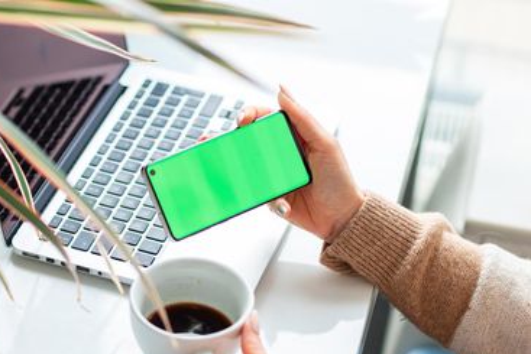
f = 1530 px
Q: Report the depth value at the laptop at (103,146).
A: Roughly 154 cm.
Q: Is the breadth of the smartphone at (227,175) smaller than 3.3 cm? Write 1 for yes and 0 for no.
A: 0
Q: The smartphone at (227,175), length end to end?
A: Somewhere around 14 cm.
